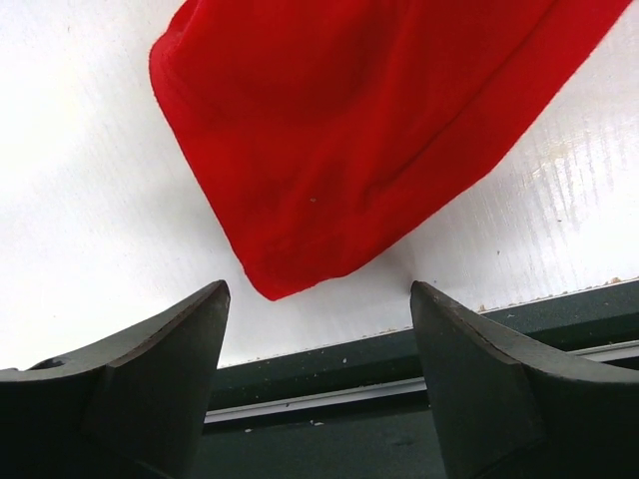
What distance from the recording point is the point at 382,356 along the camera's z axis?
169 mm

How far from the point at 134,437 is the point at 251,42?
0.11m

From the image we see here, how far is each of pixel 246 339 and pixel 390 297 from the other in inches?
2.80

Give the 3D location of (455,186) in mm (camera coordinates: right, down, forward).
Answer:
(45, -20, 131)

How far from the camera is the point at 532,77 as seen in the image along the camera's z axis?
0.376 feet

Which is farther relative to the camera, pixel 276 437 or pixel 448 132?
pixel 276 437

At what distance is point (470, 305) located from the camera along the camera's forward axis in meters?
0.15

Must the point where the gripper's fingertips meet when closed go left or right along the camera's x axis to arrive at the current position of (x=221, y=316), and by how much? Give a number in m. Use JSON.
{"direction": "left", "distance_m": 0.036}

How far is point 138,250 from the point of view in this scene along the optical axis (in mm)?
177

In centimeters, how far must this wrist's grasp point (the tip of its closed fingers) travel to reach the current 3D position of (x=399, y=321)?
3.7

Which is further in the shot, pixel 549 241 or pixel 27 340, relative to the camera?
pixel 27 340

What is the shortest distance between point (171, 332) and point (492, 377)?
7.6cm

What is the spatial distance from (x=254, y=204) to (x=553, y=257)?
0.11m

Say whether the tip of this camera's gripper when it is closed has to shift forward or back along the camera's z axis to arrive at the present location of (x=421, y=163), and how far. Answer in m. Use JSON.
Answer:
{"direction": "back", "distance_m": 0.020}

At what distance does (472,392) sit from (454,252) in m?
0.06

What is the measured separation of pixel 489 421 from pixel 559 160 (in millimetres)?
86

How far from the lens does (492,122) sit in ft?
0.40

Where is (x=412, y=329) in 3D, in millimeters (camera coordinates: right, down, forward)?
(37, 34, 160)

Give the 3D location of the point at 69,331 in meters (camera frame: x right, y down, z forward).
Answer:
(-0.136, 0.046, 0.209)

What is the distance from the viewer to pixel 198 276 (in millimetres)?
175

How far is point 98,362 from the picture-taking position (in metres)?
0.07

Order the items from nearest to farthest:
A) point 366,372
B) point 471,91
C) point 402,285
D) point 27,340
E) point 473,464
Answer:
point 473,464 < point 471,91 < point 402,285 < point 366,372 < point 27,340

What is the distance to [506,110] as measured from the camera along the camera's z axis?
11.9 cm

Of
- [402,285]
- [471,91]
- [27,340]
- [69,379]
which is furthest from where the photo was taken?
[27,340]

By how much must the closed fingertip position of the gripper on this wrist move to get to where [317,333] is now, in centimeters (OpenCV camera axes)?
(0.0, 2.1, 2.1)

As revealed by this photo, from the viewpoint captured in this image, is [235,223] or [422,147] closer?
[422,147]

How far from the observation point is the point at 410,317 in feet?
0.51
